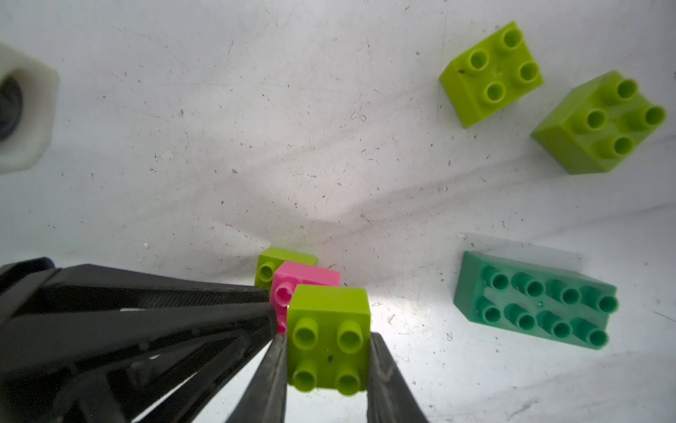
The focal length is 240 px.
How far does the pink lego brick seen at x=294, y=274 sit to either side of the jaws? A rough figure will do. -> left by 2 cm
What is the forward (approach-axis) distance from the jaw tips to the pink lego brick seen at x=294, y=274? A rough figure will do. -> 3 cm
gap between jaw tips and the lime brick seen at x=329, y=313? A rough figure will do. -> 2 cm
